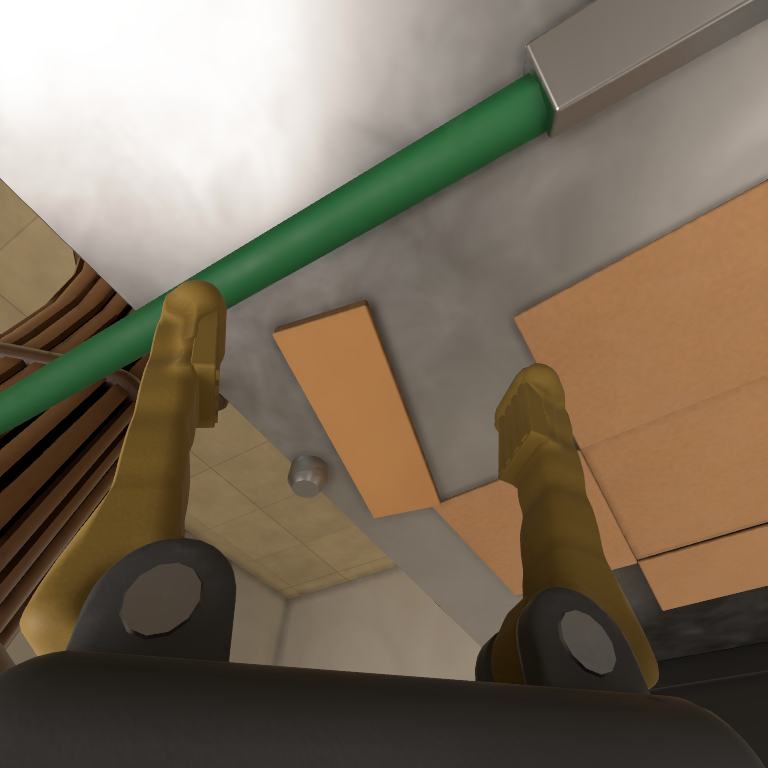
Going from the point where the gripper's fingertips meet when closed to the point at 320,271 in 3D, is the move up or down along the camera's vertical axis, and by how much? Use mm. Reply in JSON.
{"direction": "up", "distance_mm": 64}

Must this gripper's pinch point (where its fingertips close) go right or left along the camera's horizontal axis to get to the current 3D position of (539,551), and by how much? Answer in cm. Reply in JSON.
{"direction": "right", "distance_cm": 3.9}

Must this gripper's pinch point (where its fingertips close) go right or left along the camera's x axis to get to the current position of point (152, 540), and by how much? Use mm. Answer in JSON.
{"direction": "left", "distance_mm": 32}

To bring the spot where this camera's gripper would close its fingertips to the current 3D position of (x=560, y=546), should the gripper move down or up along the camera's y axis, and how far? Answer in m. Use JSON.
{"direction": "down", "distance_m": 0.044}

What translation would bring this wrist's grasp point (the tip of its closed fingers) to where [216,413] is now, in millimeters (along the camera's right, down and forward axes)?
(-42, 17, -34)

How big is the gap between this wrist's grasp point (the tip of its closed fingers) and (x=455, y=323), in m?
0.147

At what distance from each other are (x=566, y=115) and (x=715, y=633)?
74.9cm

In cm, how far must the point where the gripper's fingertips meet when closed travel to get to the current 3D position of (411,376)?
16.1

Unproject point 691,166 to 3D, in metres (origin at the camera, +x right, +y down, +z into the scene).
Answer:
(0.173, -0.122, 0.212)

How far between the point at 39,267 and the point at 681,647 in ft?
5.401

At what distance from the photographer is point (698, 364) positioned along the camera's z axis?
28.0 cm

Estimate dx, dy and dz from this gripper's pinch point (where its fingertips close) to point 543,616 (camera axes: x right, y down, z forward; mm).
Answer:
(30, 48, -73)

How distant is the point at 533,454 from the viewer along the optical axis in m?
0.109

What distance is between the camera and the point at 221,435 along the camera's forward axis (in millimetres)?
1389

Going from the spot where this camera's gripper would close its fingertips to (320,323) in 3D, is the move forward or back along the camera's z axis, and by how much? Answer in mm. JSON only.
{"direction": "forward", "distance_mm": 120}

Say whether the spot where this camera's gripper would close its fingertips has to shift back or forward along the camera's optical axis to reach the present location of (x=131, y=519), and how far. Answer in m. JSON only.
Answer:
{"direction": "back", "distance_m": 0.077}

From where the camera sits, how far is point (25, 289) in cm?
106.6

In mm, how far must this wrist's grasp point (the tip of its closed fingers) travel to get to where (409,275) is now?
130

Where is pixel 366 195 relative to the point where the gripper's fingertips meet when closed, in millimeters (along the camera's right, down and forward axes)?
(-6, -89, 62)

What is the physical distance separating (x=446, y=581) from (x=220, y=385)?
0.368m
